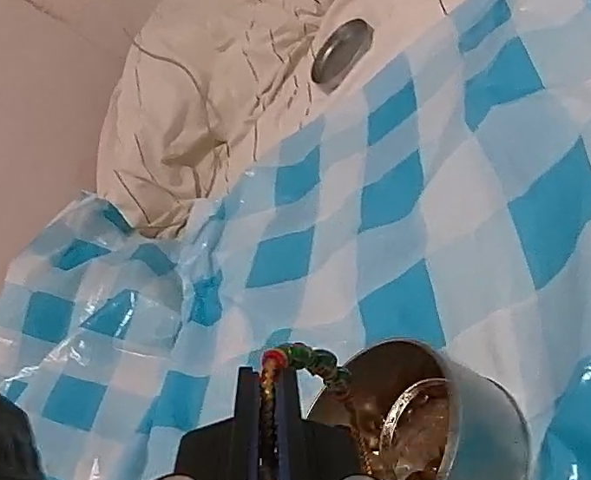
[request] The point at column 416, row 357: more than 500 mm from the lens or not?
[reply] no
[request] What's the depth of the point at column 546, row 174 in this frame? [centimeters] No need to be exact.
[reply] 24 cm
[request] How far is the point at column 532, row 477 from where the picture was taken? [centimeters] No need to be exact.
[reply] 17 cm
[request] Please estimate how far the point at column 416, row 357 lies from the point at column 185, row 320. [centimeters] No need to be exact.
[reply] 31 cm
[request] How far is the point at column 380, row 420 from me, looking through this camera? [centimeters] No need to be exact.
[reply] 24 cm
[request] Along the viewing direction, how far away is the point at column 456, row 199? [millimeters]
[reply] 294 mm
